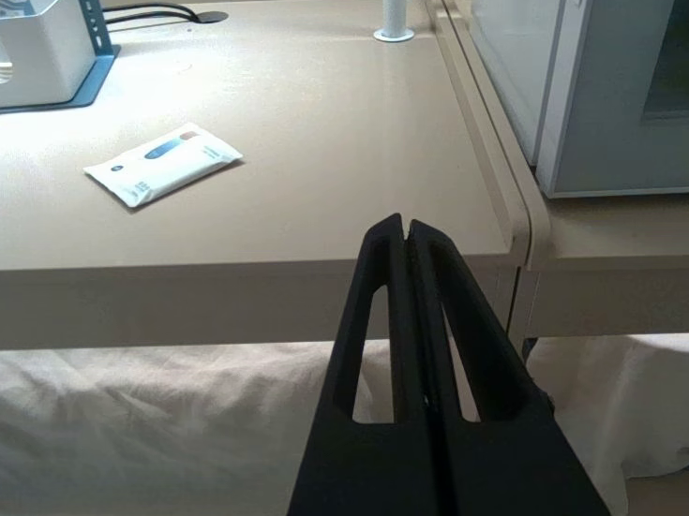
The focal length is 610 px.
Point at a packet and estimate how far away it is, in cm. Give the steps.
Position in the image: (158, 167)
Opposite edges: (108, 189), (220, 140)
Size in the image = √((220 - 108)² + (189 - 140)²) = 122 px
Real size ≈ 12.0 cm
Distance = focal length · real size / size in the image = 610 · 12.0 / 122 = 60.0 cm
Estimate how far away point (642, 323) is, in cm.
53.5
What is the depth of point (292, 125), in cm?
65.9
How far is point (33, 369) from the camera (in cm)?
81.8
